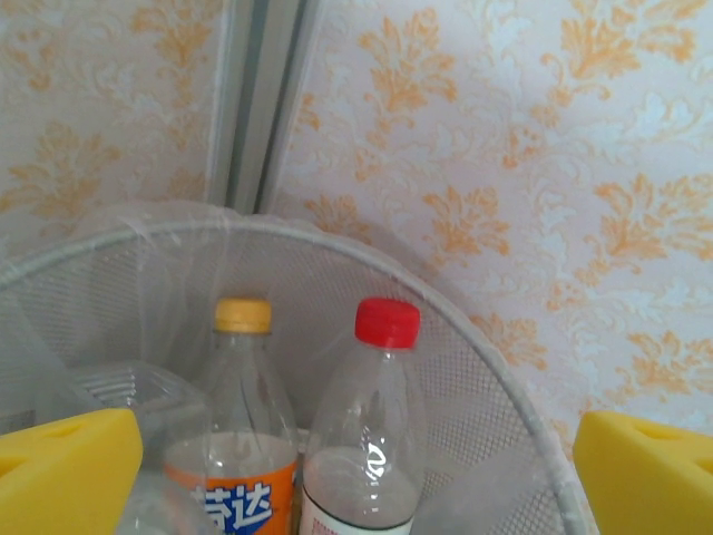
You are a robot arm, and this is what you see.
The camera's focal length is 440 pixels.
Horizontally, the bin near x=496, y=446 is offset from the gripper to the right.
For the TCP to aim directly at the metal frame post near x=262, y=106, the required in-plane correction is 6 centimeters to the left and 5 centimeters up.
In the end effector frame, the vertical misalignment between the approach axis and the red cap near x=373, y=446 is 10 centimeters down.
The lateral shift required before the jaws line up with the red cap near x=373, y=446 is 1 centimeter to the right.
From the hand camera's perspective, the bin near x=496, y=446 is offset from the gripper centerline by 9 centimeters down.
The camera is separated from the red cap near x=373, y=446 by 22 centimeters.
